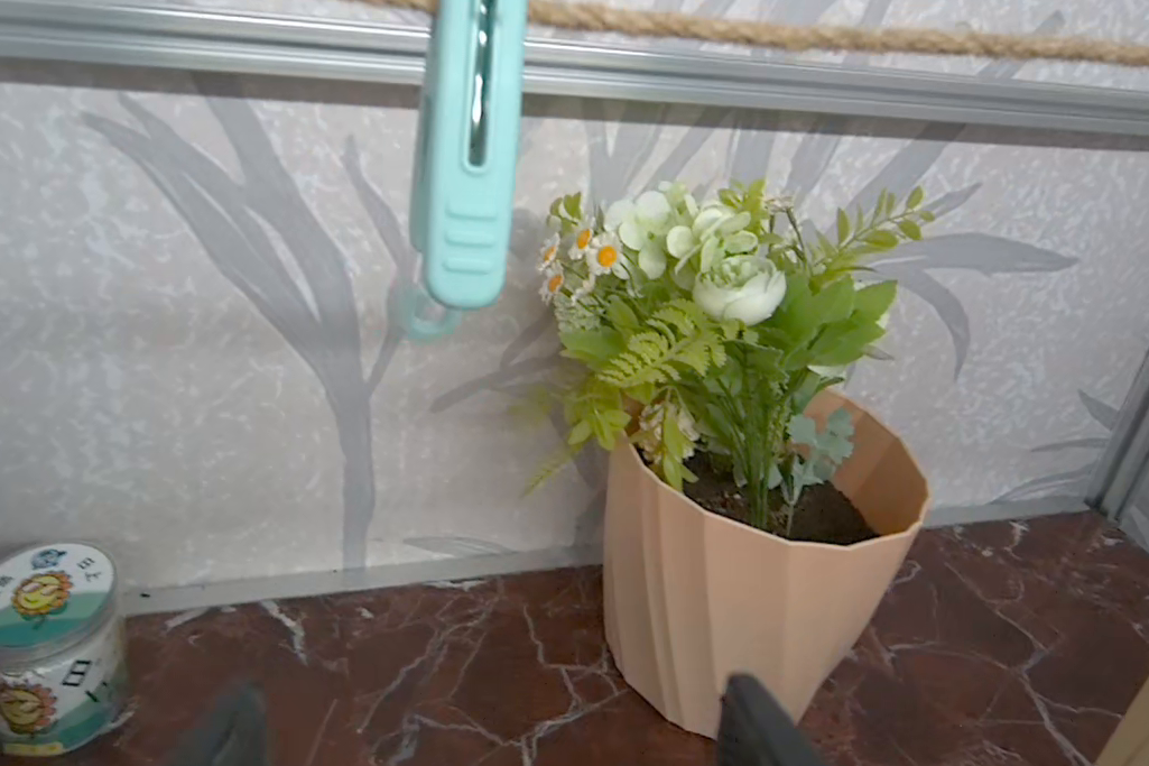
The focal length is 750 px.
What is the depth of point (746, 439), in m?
0.471
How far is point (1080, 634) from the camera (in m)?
0.633
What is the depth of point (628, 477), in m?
0.471
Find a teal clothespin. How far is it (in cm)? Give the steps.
Pixel: (479, 29)
Opposite edges: (420, 117), (519, 126)
Apparent size = √((519 - 420)² + (126 - 117)²) = 99 px
Real size ≈ 1.6 cm
Depth = focal length × real size / apparent size = 750 × 1.6 / 99 = 12.1 cm
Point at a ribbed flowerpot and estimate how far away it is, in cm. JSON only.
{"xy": [725, 600], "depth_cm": 44.0}
